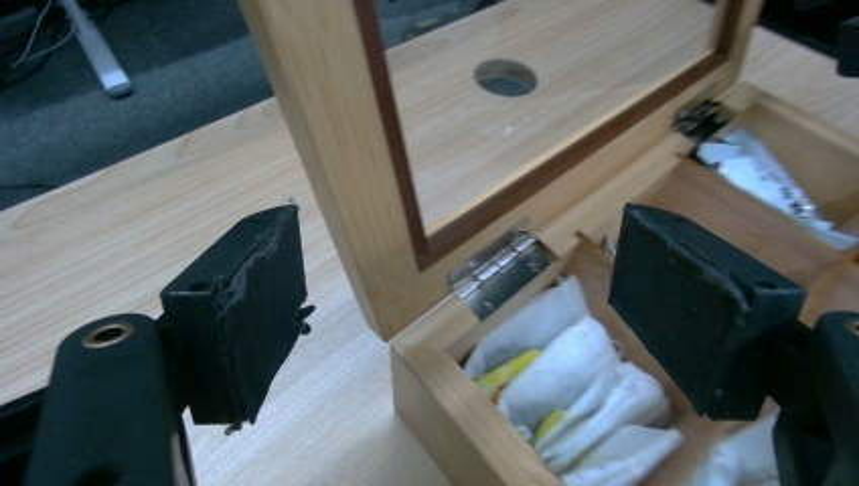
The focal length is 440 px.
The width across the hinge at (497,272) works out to 2 cm.
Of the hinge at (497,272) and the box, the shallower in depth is the hinge.
